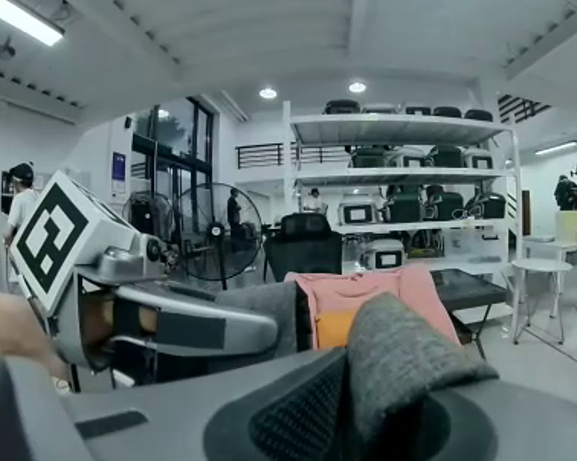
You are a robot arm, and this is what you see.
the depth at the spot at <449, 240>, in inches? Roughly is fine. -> I'd estimate 78 in.
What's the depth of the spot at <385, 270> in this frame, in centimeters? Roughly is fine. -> It's 97 cm away.
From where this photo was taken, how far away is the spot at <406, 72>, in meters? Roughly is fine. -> I'd estimate 2.00 m.
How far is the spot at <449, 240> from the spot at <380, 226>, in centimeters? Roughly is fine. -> 105 cm
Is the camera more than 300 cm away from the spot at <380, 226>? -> no
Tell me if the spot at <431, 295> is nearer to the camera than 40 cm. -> no
